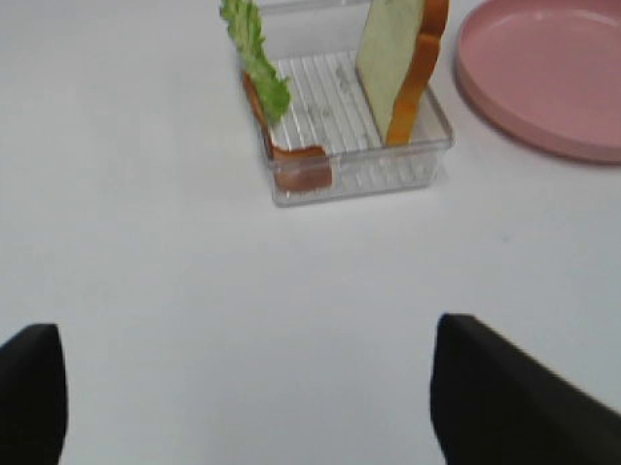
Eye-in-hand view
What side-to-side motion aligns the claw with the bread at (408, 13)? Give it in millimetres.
120 mm to the right
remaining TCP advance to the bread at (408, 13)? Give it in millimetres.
373 mm
